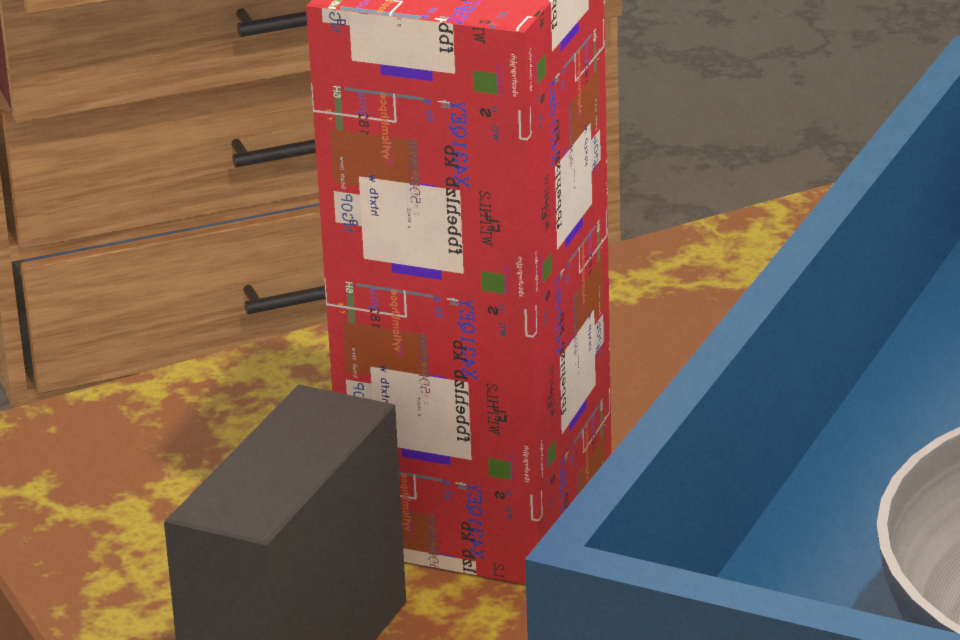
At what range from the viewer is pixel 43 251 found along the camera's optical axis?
235.9 centimetres

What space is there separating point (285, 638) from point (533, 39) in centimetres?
18.6

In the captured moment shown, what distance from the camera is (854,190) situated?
101.5 cm

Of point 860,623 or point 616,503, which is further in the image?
point 616,503

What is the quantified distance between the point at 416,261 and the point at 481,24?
83 mm

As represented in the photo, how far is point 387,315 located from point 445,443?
0.150 ft

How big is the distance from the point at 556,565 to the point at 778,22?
225.2 cm

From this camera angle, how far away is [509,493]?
93.3 centimetres

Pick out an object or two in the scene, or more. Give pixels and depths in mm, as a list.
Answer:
- box [469, 256]: 897 mm

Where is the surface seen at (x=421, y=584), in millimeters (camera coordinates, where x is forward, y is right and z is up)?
(951, -18, -83)

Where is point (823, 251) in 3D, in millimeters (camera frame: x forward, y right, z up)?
(982, 112, 22)

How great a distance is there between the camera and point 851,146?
2.775 meters

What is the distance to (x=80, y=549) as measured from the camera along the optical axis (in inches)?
38.42

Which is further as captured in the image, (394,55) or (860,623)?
(394,55)

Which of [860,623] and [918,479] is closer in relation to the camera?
[860,623]

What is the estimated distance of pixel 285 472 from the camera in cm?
87.4

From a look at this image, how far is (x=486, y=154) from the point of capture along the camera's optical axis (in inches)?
34.57

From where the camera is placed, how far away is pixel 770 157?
2.761 m
